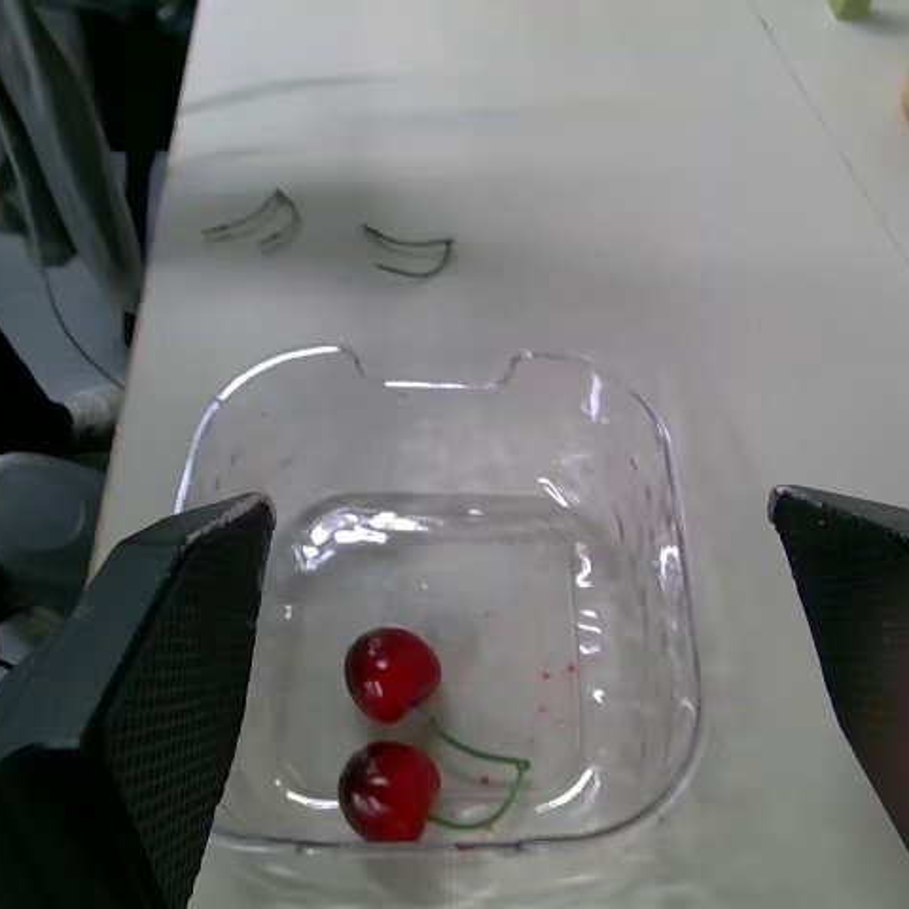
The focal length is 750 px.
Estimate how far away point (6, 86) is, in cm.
87.8
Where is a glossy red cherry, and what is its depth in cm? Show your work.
Position in the image: (392, 671)
Opposite edges: (362, 634), (416, 706)
Span in the image = sqrt((416 - 362)**2 + (706 - 634)**2) = 90 px
True span ~ 2.9 cm
Distance = focal length * true span / span in the image = 750 * 2.9 / 90 = 24.2 cm
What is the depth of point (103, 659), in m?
0.060
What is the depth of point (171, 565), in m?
0.070
